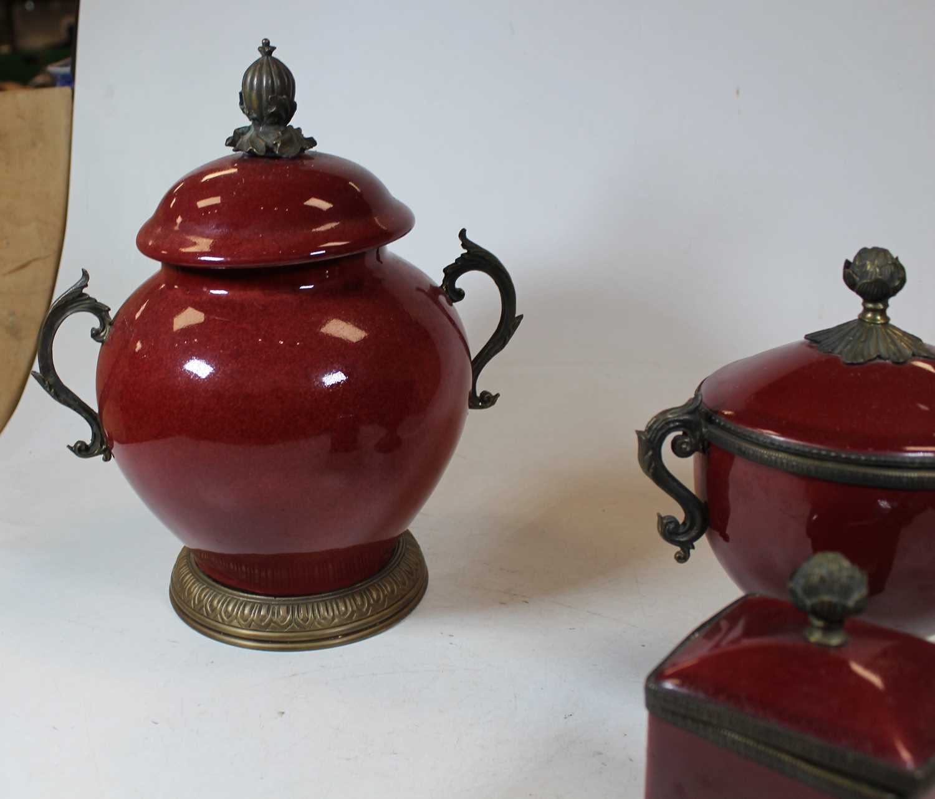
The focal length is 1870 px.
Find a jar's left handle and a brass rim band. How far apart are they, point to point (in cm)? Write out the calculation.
Jar's left handle: pixel (52, 375), depth ~ 116.1 cm
Brass rim band: pixel (300, 610), depth ~ 115.8 cm
Difference across the image ~ 21.3 cm
Depth difference = 116.1 - 115.8 = 0.3 cm
Distance = sqrt(difference across the image**2 + depth difference**2) = sqrt(21.3**2 + 0.3**2) = 21.3 cm
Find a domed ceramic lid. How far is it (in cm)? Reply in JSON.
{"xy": [271, 192], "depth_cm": 108.6}
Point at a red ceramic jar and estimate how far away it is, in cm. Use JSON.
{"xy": [285, 382], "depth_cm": 107.5}
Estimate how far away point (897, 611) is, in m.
1.038
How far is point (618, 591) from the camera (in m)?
1.219
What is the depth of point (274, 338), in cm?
108.0
